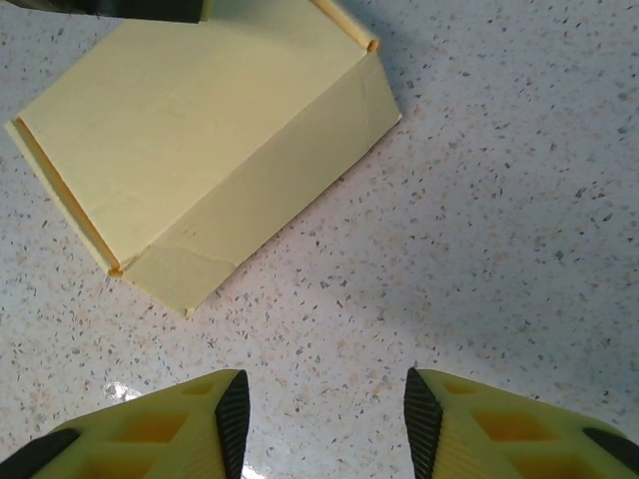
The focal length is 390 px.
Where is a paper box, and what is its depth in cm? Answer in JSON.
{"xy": [185, 140], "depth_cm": 17.1}
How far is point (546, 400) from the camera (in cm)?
17.1
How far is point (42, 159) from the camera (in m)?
0.182
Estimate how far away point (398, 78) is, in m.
0.206
